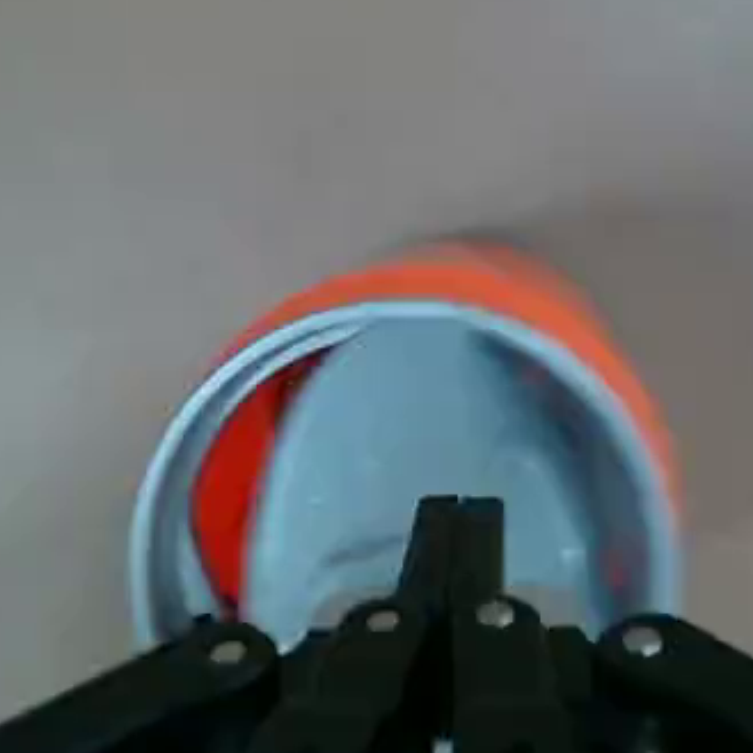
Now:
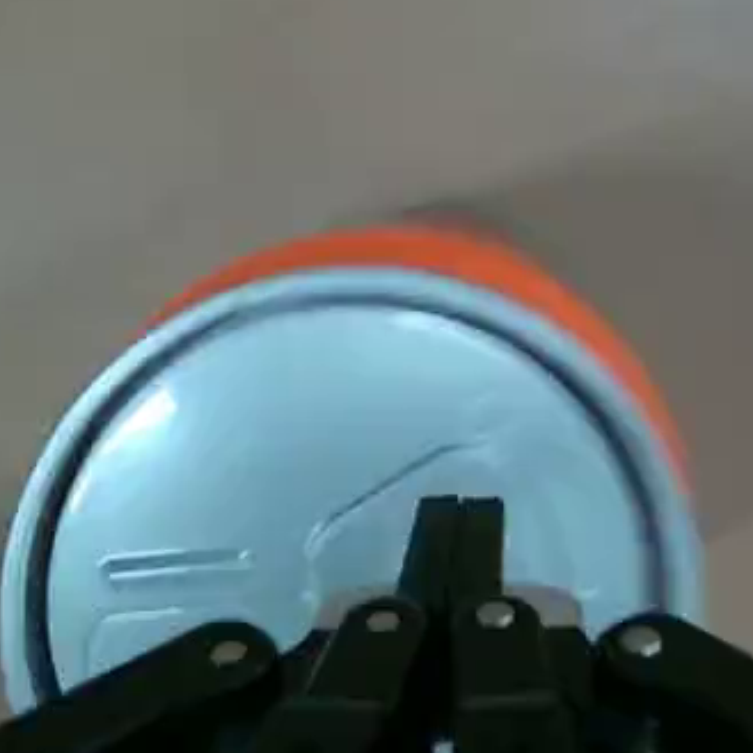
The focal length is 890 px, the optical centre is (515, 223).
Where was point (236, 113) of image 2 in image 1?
[289, 152]
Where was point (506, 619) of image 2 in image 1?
on the gripper
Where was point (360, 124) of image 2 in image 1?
[396, 162]
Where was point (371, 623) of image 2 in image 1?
on the gripper
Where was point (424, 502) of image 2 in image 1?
on the gripper
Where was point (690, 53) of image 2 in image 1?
[686, 98]
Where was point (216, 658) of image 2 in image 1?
on the gripper
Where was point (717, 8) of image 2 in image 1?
[711, 57]
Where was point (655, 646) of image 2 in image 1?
on the gripper
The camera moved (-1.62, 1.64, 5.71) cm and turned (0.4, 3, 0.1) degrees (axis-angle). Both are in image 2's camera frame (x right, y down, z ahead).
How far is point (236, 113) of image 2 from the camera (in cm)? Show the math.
Same point in image 1: (289, 152)
Lens distortion: small
With the camera's turn undone = (289, 152) rotated by (-0.4, -3, -0.1) degrees = (239, 158)
Parallax in y = 158 − 113 = 45 px
Pixels from centre = 158 − 223 = -65 px
Depth = (focal length × move down − pixels from centre × move ahead) ÷ parallax = (890 × 1.64 − (-65) × 5.71) ÷ 45 = (1459.6 − (-371.15)) ÷ 45 = 1830.75 ÷ 45 = 40.7 cm
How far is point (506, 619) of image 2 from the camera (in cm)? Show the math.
Same point in image 1: it moves with the camera, so can't triangulate
Estimated depth ≈ 10.6 cm
